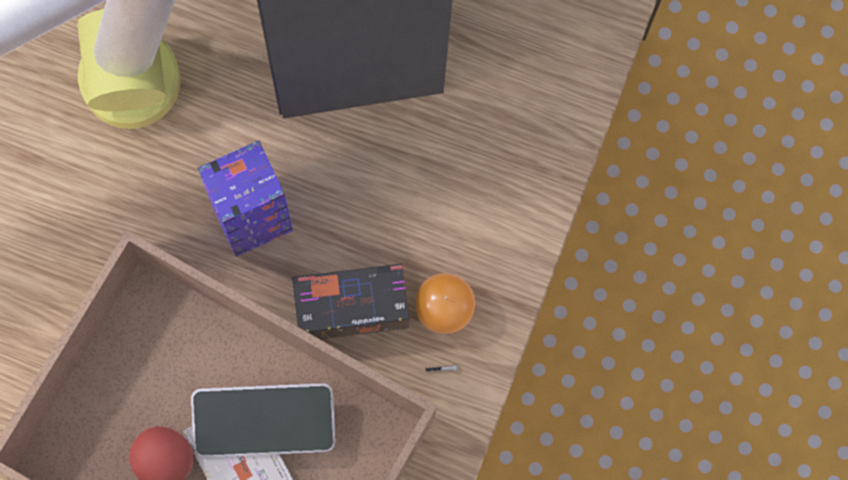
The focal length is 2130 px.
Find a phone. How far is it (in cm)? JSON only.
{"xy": [263, 420], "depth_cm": 242.5}
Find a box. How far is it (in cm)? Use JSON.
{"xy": [246, 198], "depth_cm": 231.6}
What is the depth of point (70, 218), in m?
2.512
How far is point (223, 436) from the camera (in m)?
2.426
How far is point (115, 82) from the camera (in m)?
2.402
